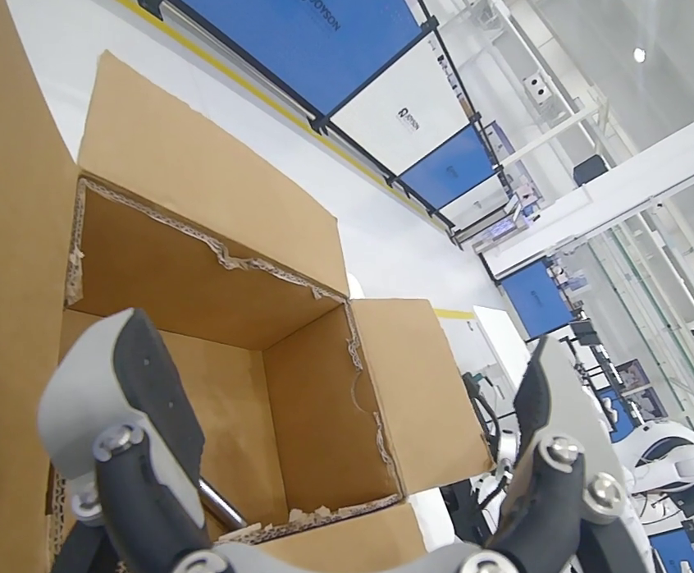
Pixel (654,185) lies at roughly 219.1 inches from the camera.
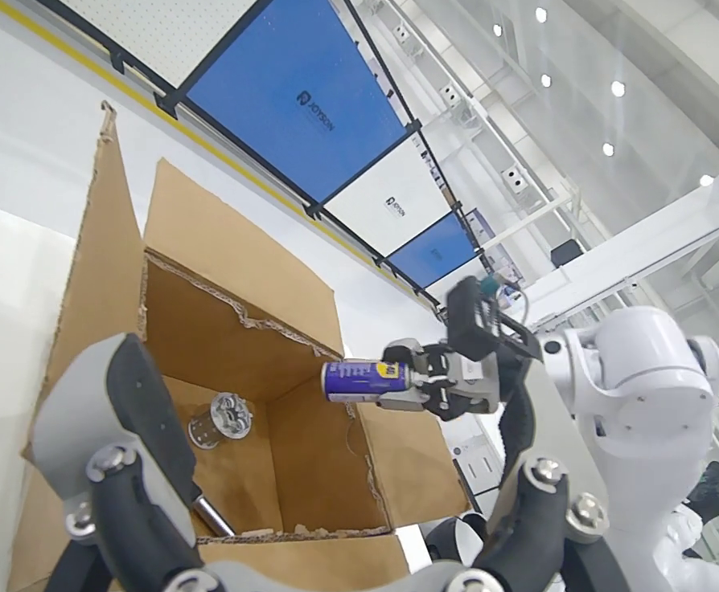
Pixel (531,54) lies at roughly 281.2 inches from the camera.
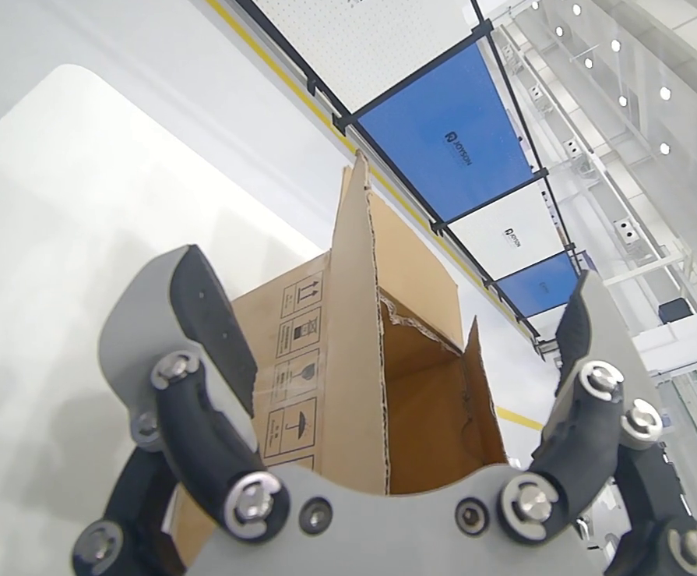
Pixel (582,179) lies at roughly 246.6 inches from the camera.
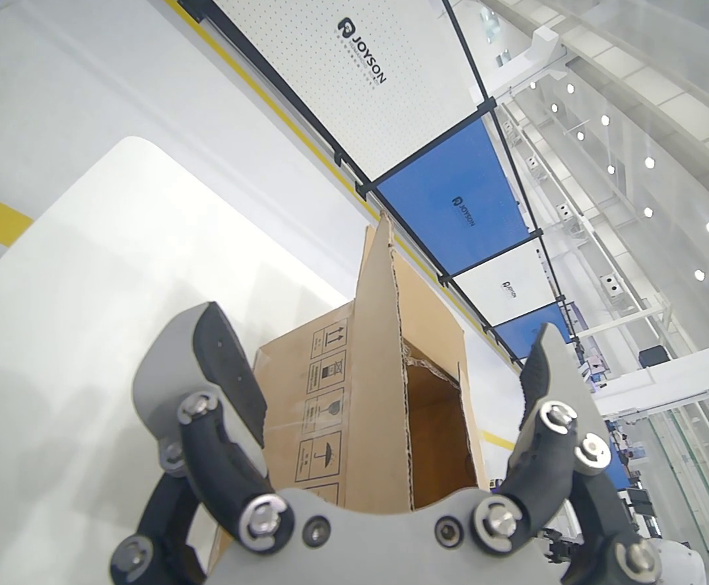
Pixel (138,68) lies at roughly 51.1 inches from the camera.
